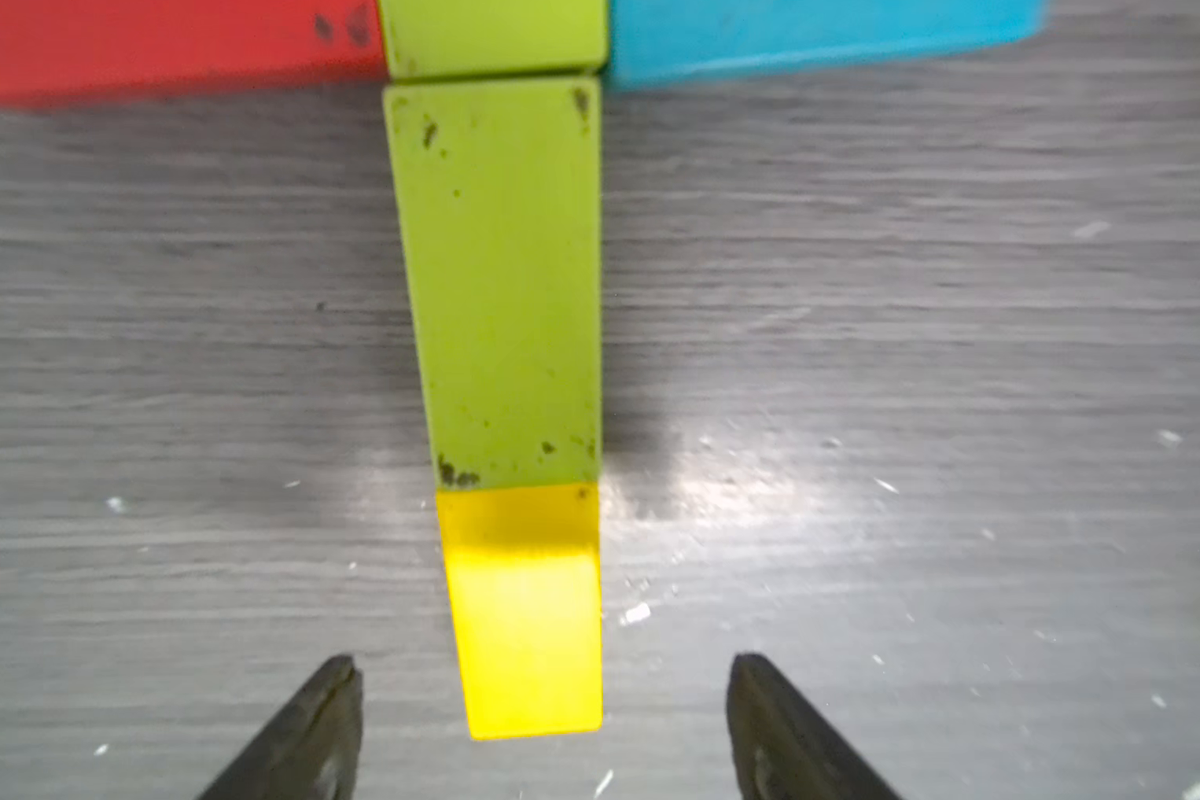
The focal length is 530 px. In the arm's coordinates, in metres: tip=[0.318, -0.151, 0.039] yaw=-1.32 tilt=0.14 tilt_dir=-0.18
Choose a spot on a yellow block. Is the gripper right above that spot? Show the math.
Yellow block: at (526, 617)
Where the gripper would land: (531, 643)
Error right in the image ≈ -0.001 m
Error up in the image ≈ 0.007 m
Image right, in the arm's axes = (cos(yaw), sin(yaw)) = (cos(-1.32), sin(-1.32)) = (0.248, -0.969)
Image up, in the arm's axes = (-sin(yaw), cos(yaw)) = (0.969, 0.248)
Move = error right × image right + error up × image up = -0.001 × (0.248, -0.969) + 0.007 × (0.969, 0.248) = (0.007, 0.003) m
Goal = tip + move = (0.318, -0.151) + (0.007, 0.003) = (0.325, -0.148) m
Distance to move = √(0.007² + 0.003²) = 0.008 m
Lined up (within 0.02 m)? 0.008 < 0.02, so yes
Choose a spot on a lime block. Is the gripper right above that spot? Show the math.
Lime block: at (502, 281)
Where the gripper would land: (531, 643)
Error right in the image ≈ -0.004 m
Error up in the image ≈ 0.068 m
Image right, in the arm's axes = (cos(yaw), sin(yaw)) = (cos(-1.32), sin(-1.32)) = (0.248, -0.969)
Image up, in the arm's axes = (-sin(yaw), cos(yaw)) = (0.969, 0.248)
Move = error right × image right + error up × image up = -0.004 × (0.248, -0.969) + 0.068 × (0.969, 0.248) = (0.065, 0.021) m
Goal = tip + move = (0.318, -0.151) + (0.065, 0.021) = (0.383, -0.130) m
Distance to move = √(0.065² + 0.021²) = 0.068 m
Lined up (within 0.02 m)? 0.068 ≥ 0.02, so no
